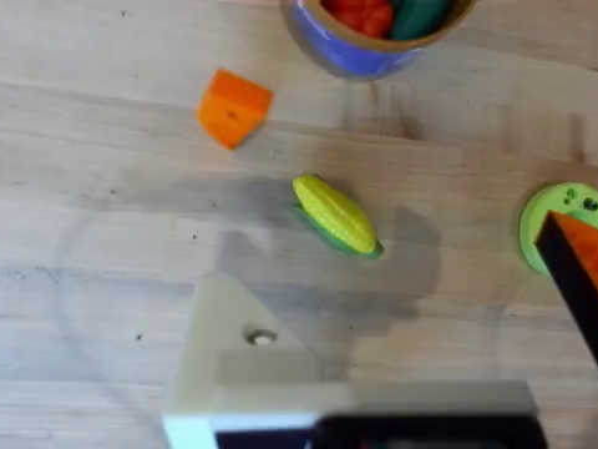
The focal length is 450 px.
Determine whether the loose orange wedge is located at a distance greater than 200 mm from the camera. (Y/N)
Write "absent" for anything that's not in the picture. Y
Tell me the distance from the viewpoint to the point at (75, 413). Use millimeters. about 436 mm
Tell me how far it is between the point at (87, 362) and the point at (594, 394). Use millimeters. about 543 mm
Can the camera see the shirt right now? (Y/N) N
